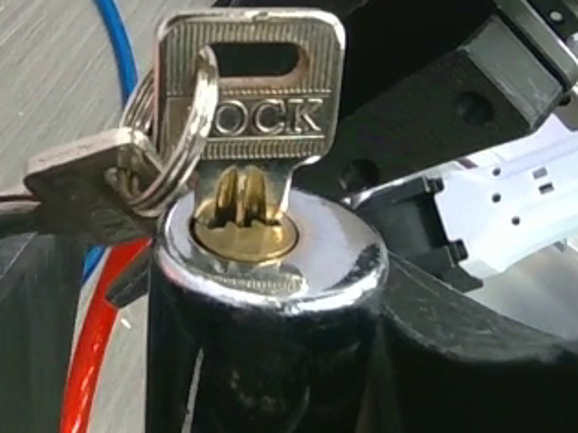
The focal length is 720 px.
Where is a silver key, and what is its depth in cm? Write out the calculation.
Location: (276, 122)
Opposite edges: (157, 112), (337, 116)
Apparent span = √((337 − 157)² + (116 − 112)²) = 180 px
Physical span ≈ 2.3 cm
Depth = focal length × physical span / apparent span = 720 × 2.3 / 180 = 9.2 cm
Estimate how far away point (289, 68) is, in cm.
9.2
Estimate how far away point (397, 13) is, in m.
0.147
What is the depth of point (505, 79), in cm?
13.4
